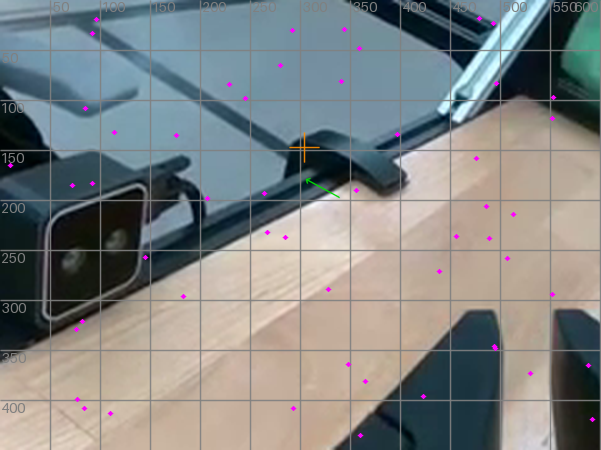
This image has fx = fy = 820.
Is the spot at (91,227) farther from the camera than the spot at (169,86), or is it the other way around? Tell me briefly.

The spot at (169,86) is the farther one.

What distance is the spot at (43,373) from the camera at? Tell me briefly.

About 28.2 centimetres from the camera.

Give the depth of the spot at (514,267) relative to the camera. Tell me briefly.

I'd say 40.6 centimetres.

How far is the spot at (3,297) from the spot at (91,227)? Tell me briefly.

About 3.7 centimetres, straight-line.

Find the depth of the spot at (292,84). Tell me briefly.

That's 254.7 centimetres.

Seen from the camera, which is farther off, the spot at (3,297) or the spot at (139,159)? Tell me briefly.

The spot at (139,159) is deeper.

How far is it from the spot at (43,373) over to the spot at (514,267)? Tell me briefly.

Best guess: 22.9 centimetres.

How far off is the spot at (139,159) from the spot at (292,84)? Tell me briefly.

Best guess: 72.5 centimetres.

